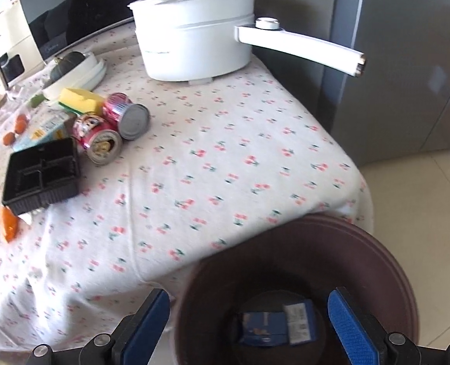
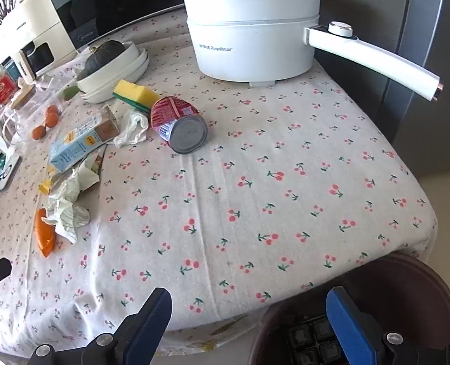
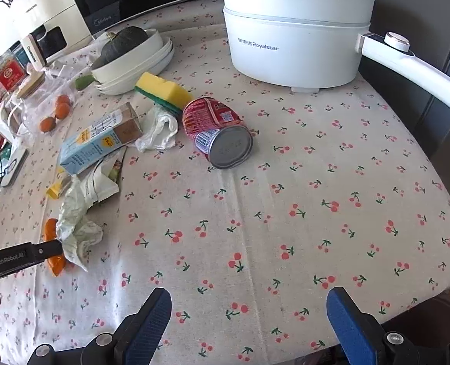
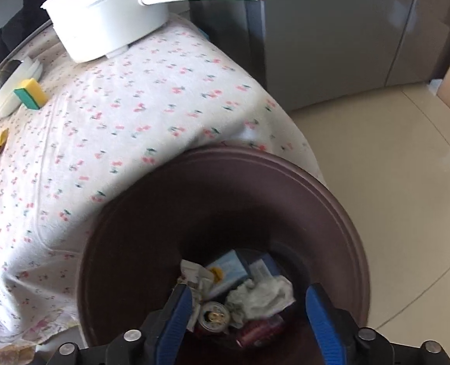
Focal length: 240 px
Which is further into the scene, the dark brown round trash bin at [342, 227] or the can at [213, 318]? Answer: It would be the can.
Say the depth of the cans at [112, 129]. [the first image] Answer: Looks like 0.283m.
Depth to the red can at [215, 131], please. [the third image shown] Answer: That's 0.227m.
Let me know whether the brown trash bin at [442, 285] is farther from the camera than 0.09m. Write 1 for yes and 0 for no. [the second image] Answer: 1
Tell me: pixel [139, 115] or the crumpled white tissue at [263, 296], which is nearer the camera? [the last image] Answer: Pixel [139, 115], it seems.
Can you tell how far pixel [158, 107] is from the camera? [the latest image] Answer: Around 0.233m.
